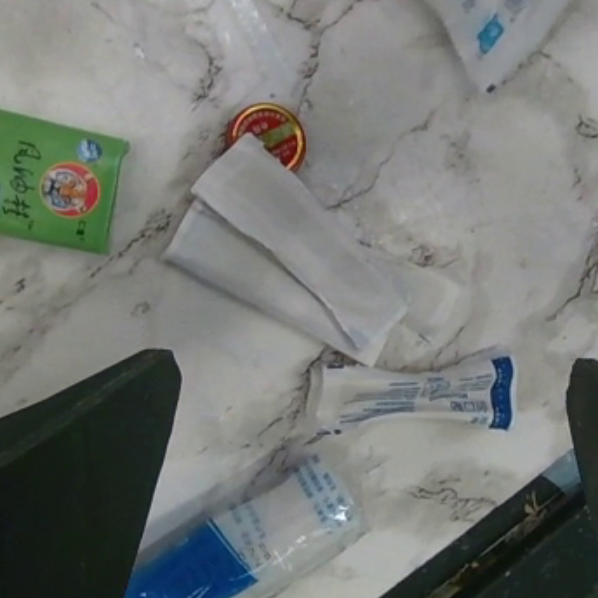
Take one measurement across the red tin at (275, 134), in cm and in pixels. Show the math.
True size ~ 2.4 cm
Edges: (232, 120), (304, 144)
Size in pixels = sqrt((304 - 232)**2 + (144 - 120)**2) = 76 px
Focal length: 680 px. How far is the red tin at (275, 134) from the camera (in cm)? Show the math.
Depth = focal length * true size / size in pixels = 680 * 2.4 / 76 = 21.5 cm
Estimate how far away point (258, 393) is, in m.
0.241
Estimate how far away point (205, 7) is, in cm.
21.4
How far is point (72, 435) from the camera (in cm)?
10.1
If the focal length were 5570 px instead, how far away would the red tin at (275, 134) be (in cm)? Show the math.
Depth = focal length * true size / size in pixels = 5570 * 2.4 / 76 = 175.9 cm
